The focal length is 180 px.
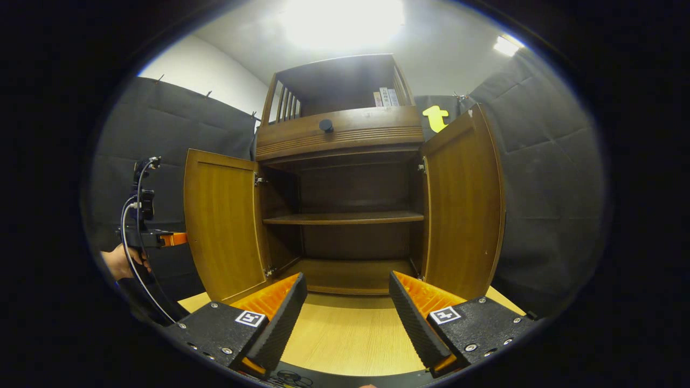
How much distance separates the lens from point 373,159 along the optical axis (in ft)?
2.06

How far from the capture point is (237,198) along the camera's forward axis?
45.4 cm

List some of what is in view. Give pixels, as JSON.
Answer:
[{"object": "table", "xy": [350, 334]}, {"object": "cabinet", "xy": [345, 215]}]

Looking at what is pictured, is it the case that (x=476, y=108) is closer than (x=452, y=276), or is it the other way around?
(x=476, y=108)

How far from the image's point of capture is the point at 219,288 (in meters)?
0.33

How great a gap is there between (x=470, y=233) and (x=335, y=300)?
1.890ft

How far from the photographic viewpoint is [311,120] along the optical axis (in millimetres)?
507

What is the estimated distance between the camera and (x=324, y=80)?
707mm

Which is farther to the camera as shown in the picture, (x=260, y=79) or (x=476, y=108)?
(x=260, y=79)

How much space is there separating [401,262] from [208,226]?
0.80 meters

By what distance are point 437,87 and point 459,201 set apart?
5.056ft

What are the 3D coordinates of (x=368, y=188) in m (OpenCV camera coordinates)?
(0.105, -0.052, 0.810)

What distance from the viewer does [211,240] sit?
1.133 ft

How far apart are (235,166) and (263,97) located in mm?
2172

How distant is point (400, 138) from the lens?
45.5cm

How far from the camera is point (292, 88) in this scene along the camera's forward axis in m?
0.75

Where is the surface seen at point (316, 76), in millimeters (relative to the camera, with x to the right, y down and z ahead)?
(-154, -707, 669)

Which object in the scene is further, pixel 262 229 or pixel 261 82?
pixel 261 82
